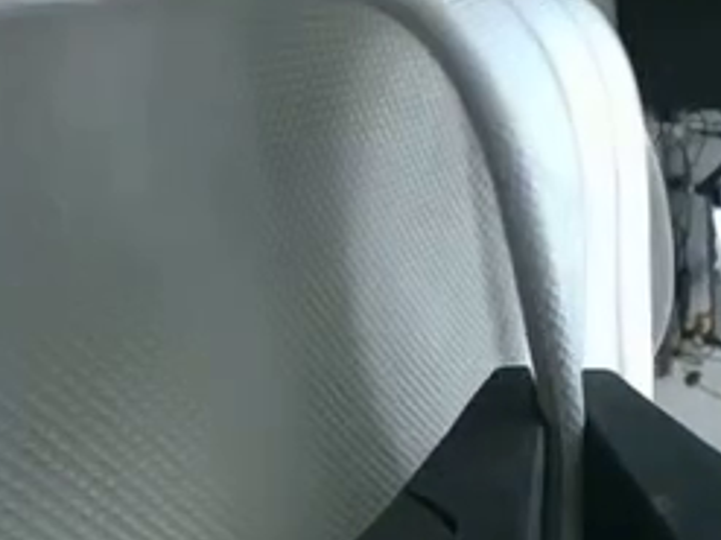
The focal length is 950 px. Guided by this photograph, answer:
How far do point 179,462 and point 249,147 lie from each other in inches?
1.94

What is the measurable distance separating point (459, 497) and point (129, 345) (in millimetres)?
85

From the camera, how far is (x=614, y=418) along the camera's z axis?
88 millimetres

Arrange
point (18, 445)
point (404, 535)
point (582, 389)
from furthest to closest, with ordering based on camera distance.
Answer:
point (18, 445) > point (582, 389) > point (404, 535)

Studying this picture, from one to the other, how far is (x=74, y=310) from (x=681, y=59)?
8.107 ft

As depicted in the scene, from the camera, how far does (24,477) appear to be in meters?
0.137

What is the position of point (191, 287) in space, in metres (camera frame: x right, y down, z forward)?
(-0.025, 0.003, 0.151)

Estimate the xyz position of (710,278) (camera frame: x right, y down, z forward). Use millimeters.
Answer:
(1068, 28, 2793)

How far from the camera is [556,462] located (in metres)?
0.091

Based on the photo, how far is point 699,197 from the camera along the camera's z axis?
109.05 inches

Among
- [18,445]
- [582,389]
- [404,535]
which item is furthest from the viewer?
[18,445]

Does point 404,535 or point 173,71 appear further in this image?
point 173,71

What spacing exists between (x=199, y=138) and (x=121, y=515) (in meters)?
0.057

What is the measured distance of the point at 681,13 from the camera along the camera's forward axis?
2334 mm

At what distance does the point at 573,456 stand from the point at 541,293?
1.7 cm

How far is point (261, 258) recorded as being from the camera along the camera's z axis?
15.4 centimetres

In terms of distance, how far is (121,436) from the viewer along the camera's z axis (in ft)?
0.471

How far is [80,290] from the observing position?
144 mm

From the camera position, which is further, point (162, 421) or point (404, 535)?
point (162, 421)

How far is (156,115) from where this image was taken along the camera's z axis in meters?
0.149

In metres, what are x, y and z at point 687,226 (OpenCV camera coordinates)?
(0.990, -0.132, 2.780)

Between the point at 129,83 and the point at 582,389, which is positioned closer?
the point at 582,389

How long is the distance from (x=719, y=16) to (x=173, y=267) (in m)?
2.418
